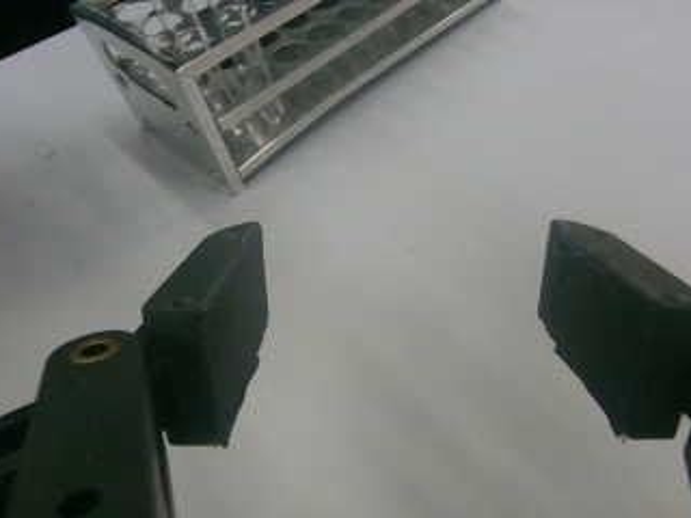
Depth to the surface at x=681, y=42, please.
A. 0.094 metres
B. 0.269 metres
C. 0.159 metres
B
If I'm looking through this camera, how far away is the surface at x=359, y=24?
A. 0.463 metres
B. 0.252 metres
B
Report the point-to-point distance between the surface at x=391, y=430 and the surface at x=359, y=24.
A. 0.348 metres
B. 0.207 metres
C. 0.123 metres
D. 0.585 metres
B
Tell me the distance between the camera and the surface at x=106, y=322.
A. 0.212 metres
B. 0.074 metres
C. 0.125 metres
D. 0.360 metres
A
